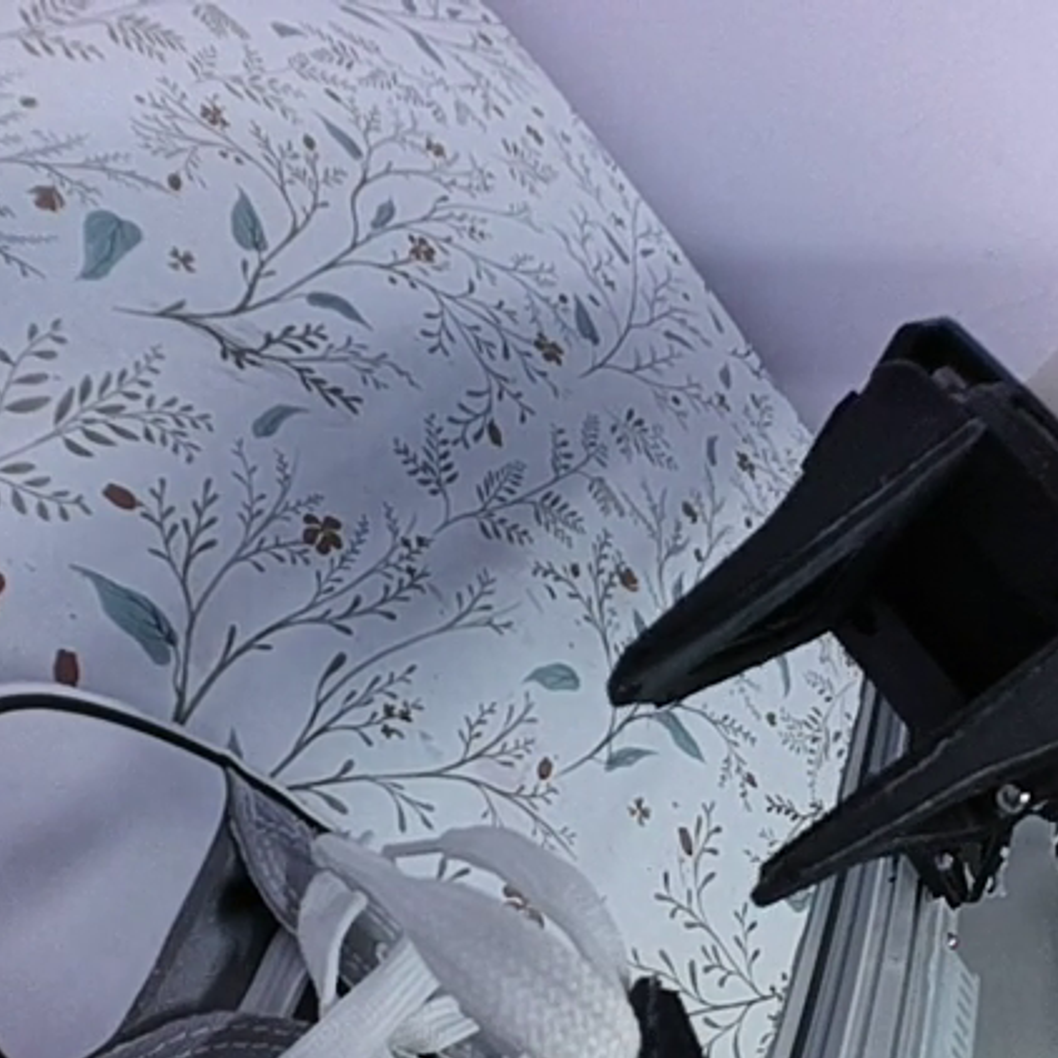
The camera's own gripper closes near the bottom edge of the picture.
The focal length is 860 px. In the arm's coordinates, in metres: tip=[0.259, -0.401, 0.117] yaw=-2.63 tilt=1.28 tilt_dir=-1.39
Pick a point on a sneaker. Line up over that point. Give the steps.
Sneaker: at (201, 991)
Going straight down, the gripper lands at: (385, 1051)
Offset right in the picture ≈ -0.027 m
Offset up in the picture ≈ 0.005 m
Picture right, in the arm's axes = (cos(yaw), sin(yaw)) = (cos(-2.63), sin(-2.63)) = (-0.872, -0.490)
Picture up, in the arm's axes = (-sin(yaw), cos(yaw)) = (0.490, -0.872)
Move = offset right * picture right + offset up * picture up = -0.027 * (-0.872, -0.490) + 0.005 * (0.490, -0.872) = (0.026, 0.009) m
New position = tip + move = (0.259, -0.401) + (0.026, 0.009) = (0.285, -0.392) m
Length of the move = sqrt(0.026^2 + 0.009^2) = 0.028 m
Lined up to begin with (within 0.02 m)? 0.028 >= 0.02, so no
